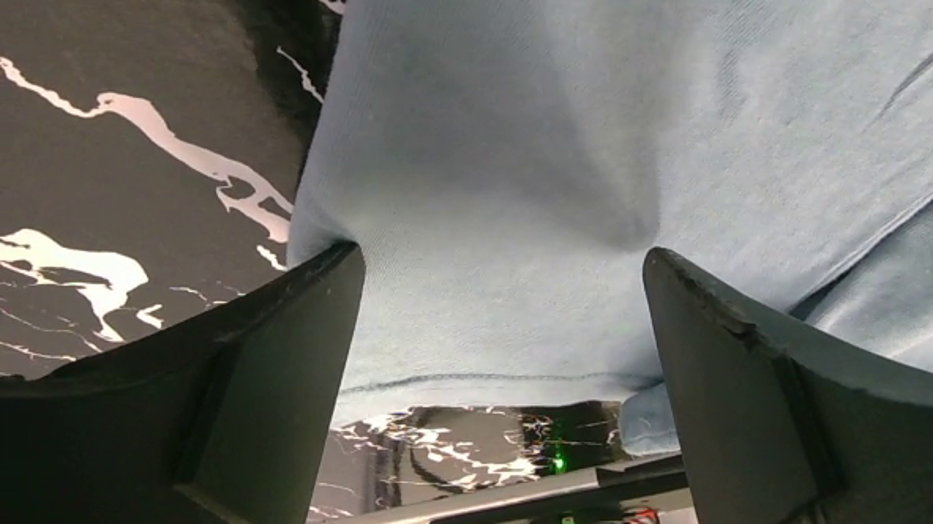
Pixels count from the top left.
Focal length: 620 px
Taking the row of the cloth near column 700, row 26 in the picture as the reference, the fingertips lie below it.
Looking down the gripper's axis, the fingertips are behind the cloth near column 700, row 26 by 0.6 cm.
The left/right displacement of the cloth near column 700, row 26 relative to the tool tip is 3.5 cm to the right.
